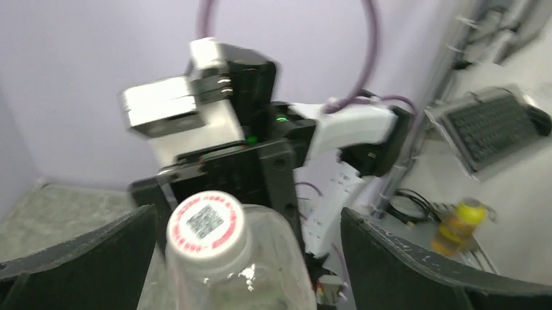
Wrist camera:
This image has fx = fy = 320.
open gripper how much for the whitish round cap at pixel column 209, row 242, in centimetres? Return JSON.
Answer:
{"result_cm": 2.9}
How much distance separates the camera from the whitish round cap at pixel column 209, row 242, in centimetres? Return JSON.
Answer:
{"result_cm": 11.0}
